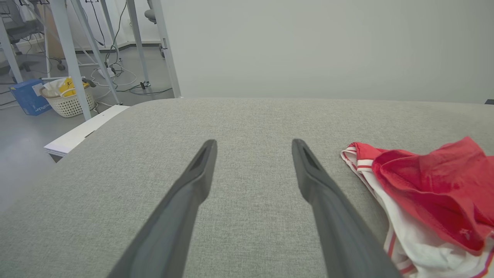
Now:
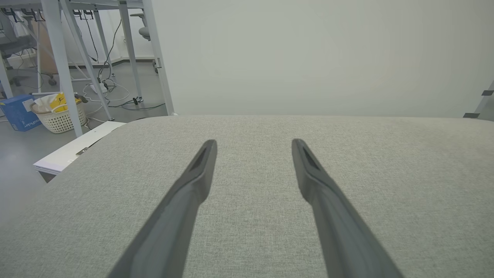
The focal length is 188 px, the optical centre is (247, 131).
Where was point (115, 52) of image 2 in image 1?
[121, 36]
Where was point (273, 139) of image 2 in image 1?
[284, 122]
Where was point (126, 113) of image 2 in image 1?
[133, 97]
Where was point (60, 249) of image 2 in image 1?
[65, 230]
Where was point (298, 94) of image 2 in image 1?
[310, 77]
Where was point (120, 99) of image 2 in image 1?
[128, 83]
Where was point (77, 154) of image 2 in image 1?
[85, 137]
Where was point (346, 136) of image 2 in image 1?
[362, 119]
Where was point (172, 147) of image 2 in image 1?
[178, 129]
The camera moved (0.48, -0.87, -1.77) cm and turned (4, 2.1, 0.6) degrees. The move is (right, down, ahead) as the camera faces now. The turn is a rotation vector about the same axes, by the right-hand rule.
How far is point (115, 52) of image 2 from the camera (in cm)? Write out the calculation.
Match in image 1: (121, 36)
Lens distortion: small
With the camera's turn undone = (121, 36) rotated by (-4, -2.1, -0.6) degrees = (114, 51)
Parallax in x = 114 − 115 = -1 px, too small to triangulate
Depth ≈ 245.8 cm
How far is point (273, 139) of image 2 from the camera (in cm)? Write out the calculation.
Match in image 1: (284, 122)
Lens distortion: small
With the camera's turn undone = (284, 122) rotated by (-4, -2.1, -0.6) degrees = (277, 135)
Parallax in x = 277 − 273 = 4 px, too small to triangulate
Depth ≈ 36.8 cm
